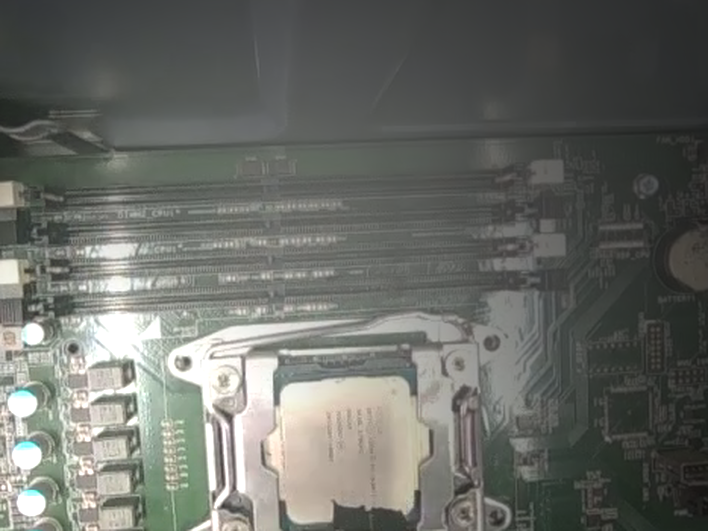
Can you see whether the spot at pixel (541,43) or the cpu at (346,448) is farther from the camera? the cpu at (346,448)
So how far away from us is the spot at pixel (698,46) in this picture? 5 in
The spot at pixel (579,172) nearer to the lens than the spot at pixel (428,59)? no
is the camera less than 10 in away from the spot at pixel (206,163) yes
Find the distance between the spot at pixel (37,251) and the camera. 6 in
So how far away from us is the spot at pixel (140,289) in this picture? 7 in
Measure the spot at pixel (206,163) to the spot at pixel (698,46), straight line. 5 in
